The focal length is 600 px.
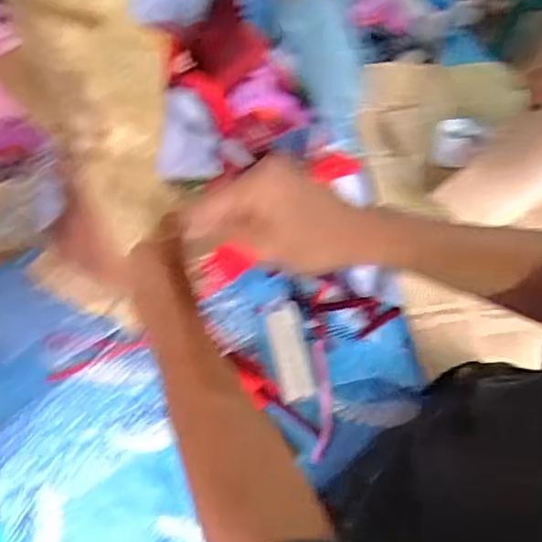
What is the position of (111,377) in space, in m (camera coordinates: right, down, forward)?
(-0.192, 0.128, 0.709)

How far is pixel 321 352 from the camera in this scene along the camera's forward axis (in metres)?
0.75

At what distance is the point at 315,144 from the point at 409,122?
14.8cm

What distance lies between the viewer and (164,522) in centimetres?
64.9

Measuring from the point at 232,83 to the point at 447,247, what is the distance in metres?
0.52

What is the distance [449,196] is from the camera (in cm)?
78.5

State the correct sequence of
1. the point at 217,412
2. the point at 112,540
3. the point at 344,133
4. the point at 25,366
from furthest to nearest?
the point at 344,133
the point at 25,366
the point at 112,540
the point at 217,412

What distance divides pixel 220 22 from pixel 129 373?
511 millimetres

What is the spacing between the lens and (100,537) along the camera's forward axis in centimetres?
64.0

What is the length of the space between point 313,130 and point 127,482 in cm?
53.3

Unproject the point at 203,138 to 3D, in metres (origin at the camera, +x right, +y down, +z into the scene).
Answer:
(-0.052, -0.102, 0.463)

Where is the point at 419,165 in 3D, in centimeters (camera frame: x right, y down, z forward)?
(20.9, -14.8, 85.9)

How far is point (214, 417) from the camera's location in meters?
0.37

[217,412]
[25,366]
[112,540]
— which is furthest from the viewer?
[25,366]

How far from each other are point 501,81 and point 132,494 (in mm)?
788

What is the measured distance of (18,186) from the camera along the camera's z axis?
71.4 centimetres

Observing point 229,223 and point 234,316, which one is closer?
point 229,223

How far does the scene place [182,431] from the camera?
14.13 inches

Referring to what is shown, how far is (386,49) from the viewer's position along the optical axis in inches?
36.75

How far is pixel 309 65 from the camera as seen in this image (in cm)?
89.3

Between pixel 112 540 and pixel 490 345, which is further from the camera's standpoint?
pixel 490 345

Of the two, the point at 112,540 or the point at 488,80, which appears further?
the point at 488,80

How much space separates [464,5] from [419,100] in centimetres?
17.3
